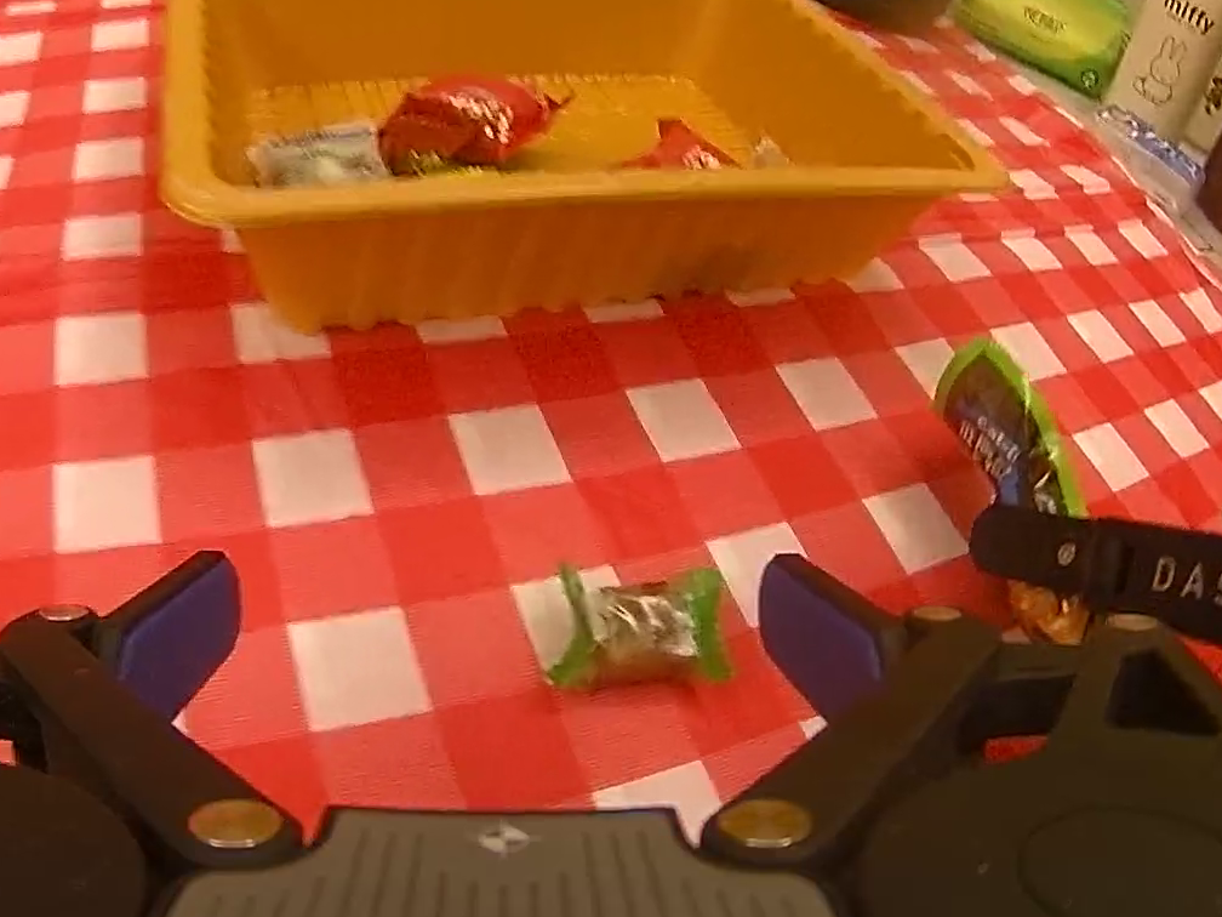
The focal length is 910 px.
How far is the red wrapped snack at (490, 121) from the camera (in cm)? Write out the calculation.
Real size ≈ 6.8 cm
Opposite edges: (378, 131), (555, 116)
Apparent size = √((555 − 378)² + (131 − 116)²) = 178 px
Distance = focal length × real size / apparent size = 910 × 6.8 / 178 = 34.8 cm
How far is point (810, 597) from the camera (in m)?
0.119
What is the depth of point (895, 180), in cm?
26.4
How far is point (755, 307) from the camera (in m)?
0.312
